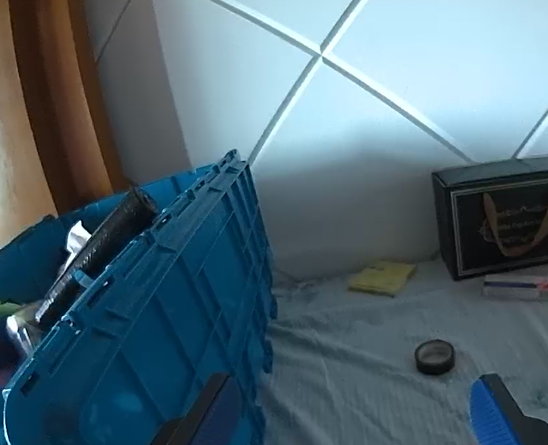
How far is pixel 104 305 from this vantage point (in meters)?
0.217

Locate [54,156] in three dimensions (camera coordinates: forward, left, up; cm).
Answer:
(72.7, 44.7, 14.2)

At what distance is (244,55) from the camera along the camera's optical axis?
2.379 feet

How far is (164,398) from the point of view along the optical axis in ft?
0.743

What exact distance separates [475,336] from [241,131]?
557 millimetres

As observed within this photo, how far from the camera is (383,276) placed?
743 mm

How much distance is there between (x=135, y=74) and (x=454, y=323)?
29.78 inches

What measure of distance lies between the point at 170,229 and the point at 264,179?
1.585 feet

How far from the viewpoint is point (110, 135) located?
0.762m

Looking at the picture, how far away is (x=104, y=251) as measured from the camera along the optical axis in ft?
0.996

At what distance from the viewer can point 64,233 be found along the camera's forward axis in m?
0.715

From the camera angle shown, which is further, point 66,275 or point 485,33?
point 485,33

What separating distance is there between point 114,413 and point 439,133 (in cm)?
71.2

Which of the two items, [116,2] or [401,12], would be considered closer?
[401,12]

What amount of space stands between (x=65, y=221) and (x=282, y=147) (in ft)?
1.459

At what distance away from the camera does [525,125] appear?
0.668 meters

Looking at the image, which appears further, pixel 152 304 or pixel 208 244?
pixel 208 244

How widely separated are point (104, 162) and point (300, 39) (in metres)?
0.424

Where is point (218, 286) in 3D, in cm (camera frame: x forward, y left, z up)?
(37.0, 5.2, -5.8)

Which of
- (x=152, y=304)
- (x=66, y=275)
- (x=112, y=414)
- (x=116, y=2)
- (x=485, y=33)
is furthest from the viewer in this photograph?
(x=116, y=2)

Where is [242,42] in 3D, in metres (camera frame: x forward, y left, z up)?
(0.717, 0.072, 0.340)

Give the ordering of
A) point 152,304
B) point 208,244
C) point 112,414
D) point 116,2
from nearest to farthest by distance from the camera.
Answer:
point 112,414 < point 152,304 < point 208,244 < point 116,2

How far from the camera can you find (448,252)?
2.260 feet
